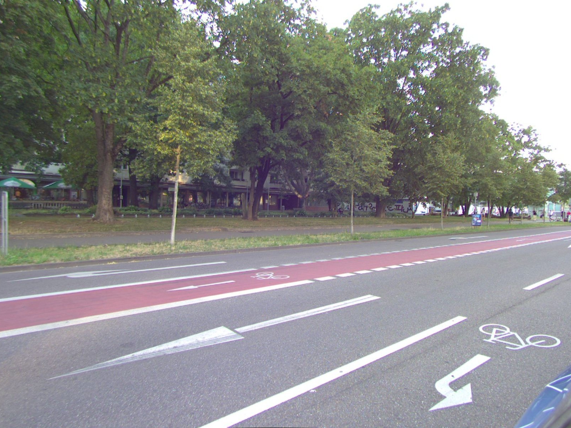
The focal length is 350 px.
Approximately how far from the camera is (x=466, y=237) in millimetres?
20552

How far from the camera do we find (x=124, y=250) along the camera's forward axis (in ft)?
35.4

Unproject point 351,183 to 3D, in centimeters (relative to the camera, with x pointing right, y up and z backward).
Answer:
(345, 156, -1869)

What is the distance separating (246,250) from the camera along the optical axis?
1255 cm

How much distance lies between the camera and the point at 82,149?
57.1 feet

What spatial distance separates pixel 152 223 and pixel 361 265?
487 inches

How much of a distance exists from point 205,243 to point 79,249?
4.27 metres

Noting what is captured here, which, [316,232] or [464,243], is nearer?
[464,243]

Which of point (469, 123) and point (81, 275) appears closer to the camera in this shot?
point (81, 275)

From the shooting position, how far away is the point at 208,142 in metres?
11.3

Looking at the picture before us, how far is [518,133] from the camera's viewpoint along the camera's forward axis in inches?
1906

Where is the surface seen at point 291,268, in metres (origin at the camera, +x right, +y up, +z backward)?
(0.15, -1.32, -8.95)

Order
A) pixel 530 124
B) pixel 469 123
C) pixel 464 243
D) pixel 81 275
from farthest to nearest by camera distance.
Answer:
pixel 530 124 > pixel 469 123 > pixel 464 243 > pixel 81 275

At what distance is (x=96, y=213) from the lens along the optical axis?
57.5 ft

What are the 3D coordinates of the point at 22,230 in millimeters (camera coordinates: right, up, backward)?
(-10102, -631, -13283)

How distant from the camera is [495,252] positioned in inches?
515

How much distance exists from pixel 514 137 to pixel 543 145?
5421 millimetres

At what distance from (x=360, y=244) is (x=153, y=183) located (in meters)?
28.8

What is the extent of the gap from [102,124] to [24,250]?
9.39m

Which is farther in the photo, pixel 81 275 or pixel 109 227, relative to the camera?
pixel 109 227

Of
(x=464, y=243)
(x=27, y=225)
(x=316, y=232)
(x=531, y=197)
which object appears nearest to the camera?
(x=27, y=225)

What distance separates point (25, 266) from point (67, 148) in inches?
441

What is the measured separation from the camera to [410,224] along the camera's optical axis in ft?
98.4
